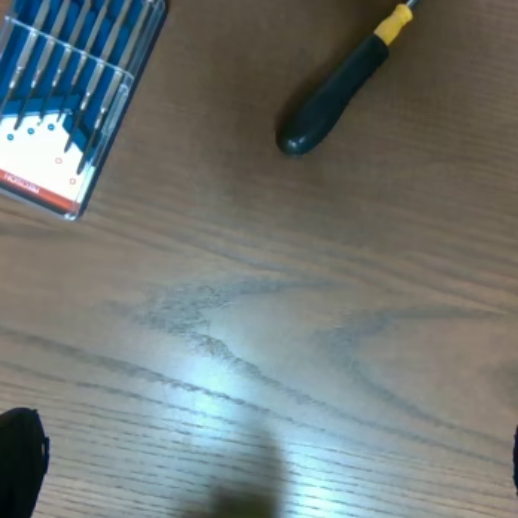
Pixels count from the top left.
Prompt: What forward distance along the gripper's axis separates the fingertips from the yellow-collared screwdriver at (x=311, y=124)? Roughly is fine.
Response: about 0.19 m

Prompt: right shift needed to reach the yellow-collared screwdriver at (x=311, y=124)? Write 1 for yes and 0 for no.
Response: 1

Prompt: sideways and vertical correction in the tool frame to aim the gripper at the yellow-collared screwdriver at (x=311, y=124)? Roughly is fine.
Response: right by 0.02 m / up by 0.03 m

